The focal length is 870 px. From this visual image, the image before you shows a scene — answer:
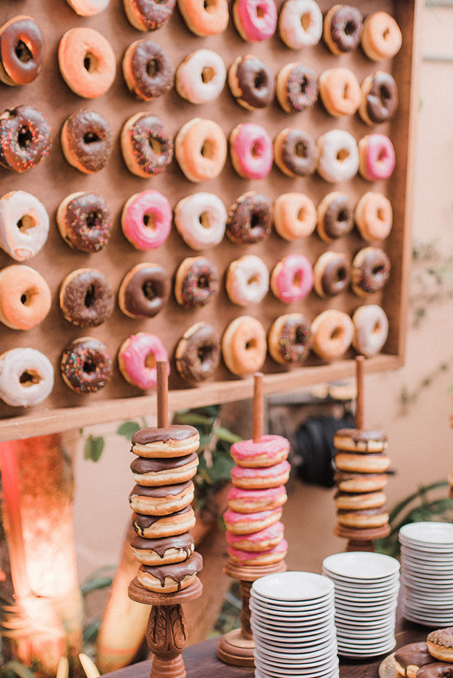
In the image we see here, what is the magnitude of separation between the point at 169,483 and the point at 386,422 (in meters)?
2.60

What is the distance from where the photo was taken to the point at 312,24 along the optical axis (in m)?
2.22

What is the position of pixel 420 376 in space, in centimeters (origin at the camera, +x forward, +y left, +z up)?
(400, -90, -18)

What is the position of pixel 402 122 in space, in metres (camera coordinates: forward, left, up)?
(2.46, -0.50, 0.62)

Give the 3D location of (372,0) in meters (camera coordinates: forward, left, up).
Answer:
(2.38, -0.40, 0.93)

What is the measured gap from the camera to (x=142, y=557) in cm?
148

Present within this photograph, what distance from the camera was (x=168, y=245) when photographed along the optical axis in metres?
2.05

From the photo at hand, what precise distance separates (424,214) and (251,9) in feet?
6.72

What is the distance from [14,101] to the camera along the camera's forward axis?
1747mm

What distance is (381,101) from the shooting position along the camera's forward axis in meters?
2.41

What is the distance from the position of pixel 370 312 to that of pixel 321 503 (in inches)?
60.9

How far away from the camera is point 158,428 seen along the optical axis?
1521 mm

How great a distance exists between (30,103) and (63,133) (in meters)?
0.09

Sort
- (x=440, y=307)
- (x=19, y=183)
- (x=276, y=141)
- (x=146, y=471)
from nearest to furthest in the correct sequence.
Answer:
(x=146, y=471), (x=19, y=183), (x=276, y=141), (x=440, y=307)

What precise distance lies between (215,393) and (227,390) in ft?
0.13

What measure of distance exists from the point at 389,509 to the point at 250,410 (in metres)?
1.52

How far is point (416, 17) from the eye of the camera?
7.94 ft

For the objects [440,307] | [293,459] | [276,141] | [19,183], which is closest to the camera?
[19,183]

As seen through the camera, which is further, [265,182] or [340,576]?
[265,182]

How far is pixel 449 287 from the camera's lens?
402cm

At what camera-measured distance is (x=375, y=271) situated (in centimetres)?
246

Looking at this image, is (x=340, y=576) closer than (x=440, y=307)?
Yes
